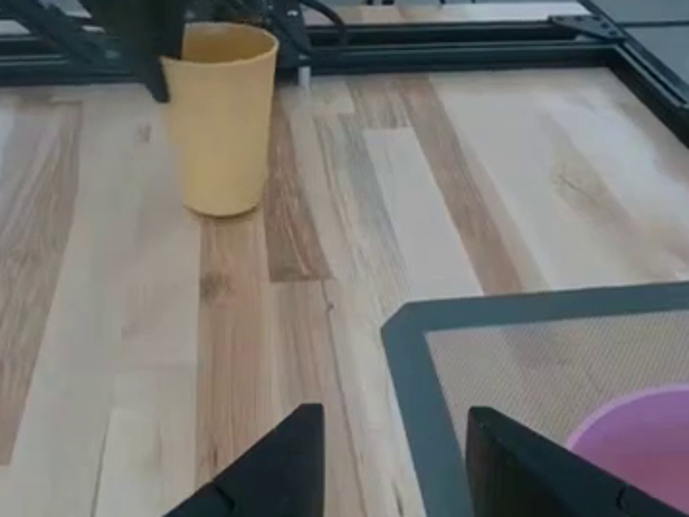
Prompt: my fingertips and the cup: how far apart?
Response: Estimated at 32.1 cm.

